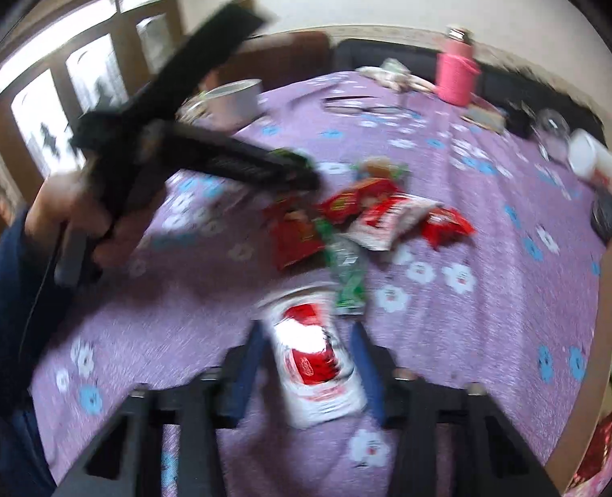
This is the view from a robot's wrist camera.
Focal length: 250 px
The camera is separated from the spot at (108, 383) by 0.11 meters.
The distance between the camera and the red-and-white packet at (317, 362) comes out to 0.11 meters.
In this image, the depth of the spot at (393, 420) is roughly 0.06 meters.
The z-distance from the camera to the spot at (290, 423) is 0.10 meters.
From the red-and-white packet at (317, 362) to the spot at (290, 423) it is 0.03 meters.
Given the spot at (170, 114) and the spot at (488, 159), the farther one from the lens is the spot at (488, 159).
